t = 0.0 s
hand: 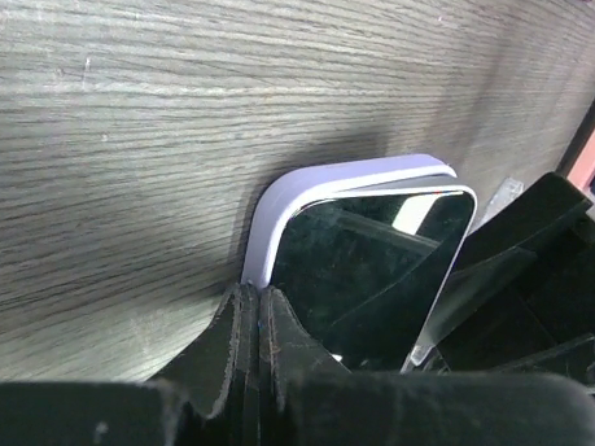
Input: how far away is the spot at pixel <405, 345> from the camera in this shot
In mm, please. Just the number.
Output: 213
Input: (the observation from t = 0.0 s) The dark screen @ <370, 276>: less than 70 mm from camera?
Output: No
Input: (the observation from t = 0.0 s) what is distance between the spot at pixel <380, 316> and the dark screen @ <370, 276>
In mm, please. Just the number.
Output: 26
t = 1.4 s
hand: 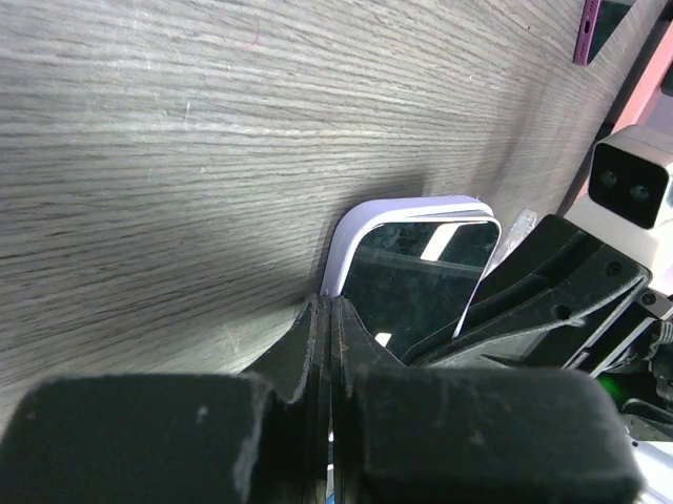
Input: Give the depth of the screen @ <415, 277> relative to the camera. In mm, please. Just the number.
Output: 159
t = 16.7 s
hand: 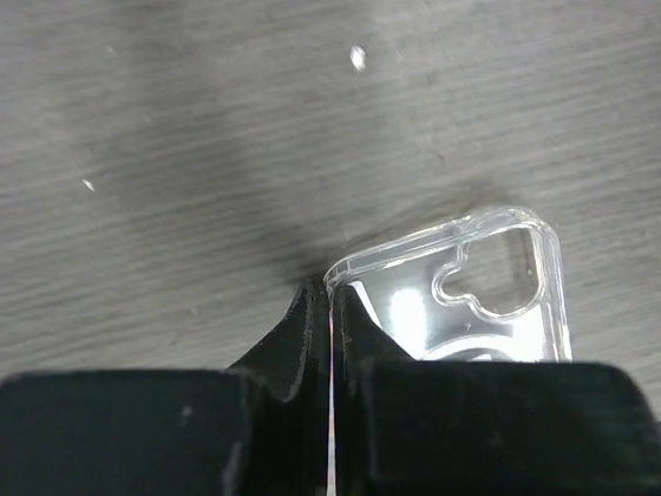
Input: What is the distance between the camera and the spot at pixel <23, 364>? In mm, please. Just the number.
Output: 150
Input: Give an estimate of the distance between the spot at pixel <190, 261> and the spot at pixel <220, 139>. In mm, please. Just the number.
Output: 39
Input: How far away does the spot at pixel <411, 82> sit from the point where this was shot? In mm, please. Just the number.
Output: 126
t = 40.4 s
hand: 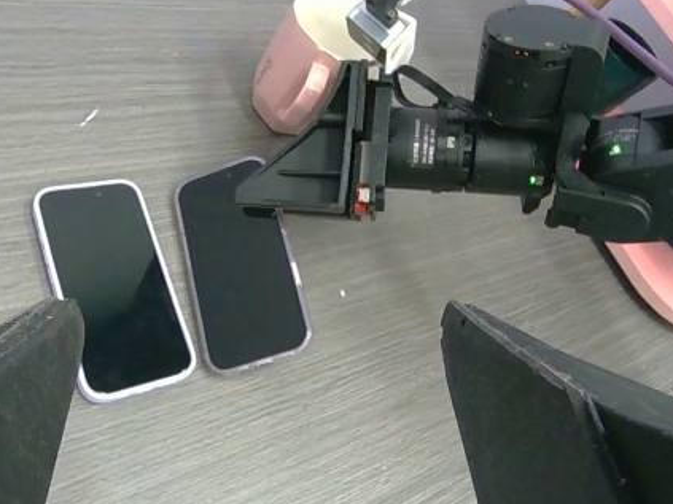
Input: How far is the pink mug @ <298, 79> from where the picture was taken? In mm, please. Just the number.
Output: 476
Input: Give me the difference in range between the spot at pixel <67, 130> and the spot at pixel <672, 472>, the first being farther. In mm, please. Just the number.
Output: 371
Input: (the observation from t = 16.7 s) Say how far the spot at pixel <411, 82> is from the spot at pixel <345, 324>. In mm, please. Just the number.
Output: 69
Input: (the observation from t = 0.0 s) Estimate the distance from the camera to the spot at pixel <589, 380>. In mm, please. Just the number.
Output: 179
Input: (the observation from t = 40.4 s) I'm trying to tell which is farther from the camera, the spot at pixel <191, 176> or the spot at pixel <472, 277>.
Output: spot at pixel <472, 277>
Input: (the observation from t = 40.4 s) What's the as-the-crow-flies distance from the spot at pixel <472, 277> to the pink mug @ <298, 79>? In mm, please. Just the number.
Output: 244
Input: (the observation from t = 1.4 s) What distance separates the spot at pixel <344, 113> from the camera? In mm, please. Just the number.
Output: 118
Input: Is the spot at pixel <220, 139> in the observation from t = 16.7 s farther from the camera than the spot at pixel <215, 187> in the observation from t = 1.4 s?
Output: Yes
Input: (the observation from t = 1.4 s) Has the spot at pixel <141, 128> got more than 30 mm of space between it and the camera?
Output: Yes
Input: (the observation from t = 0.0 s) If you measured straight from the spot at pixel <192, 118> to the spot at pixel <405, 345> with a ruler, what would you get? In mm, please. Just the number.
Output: 145
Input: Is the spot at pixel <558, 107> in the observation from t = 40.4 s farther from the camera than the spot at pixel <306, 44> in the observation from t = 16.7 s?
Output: Yes
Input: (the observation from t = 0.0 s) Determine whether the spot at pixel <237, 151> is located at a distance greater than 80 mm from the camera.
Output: Yes
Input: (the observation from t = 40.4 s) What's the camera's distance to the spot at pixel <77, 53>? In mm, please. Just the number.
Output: 476
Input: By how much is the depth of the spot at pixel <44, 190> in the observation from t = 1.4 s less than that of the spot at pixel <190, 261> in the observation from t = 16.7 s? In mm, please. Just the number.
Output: 73
